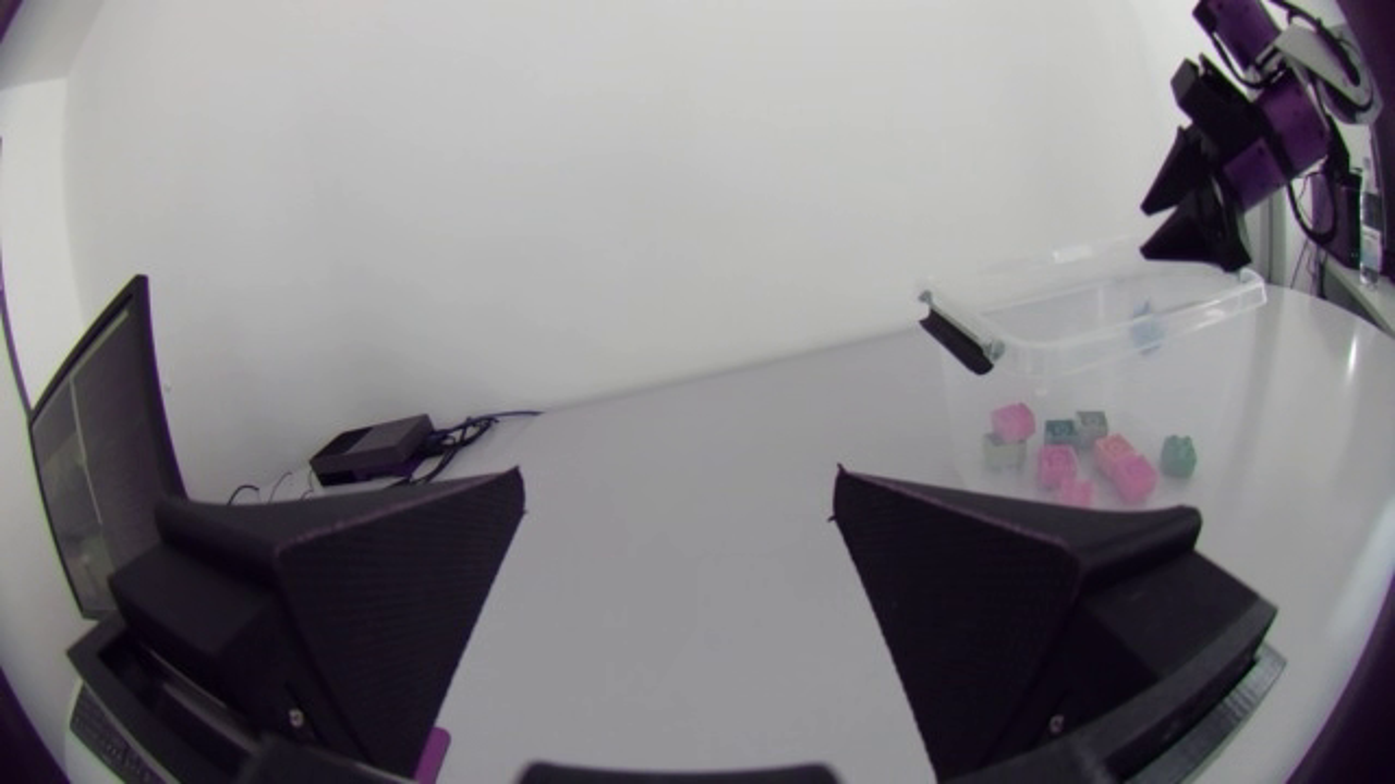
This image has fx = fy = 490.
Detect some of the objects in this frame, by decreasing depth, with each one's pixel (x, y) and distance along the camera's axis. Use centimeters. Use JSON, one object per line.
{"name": "green block", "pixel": [999, 454], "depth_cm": 30.6}
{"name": "pink block", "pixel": [1010, 423], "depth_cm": 27.9}
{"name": "pink block", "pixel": [1056, 464], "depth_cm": 25.9}
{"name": "green block", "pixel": [1056, 432], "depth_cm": 24.5}
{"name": "green block", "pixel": [1093, 425], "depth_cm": 22.4}

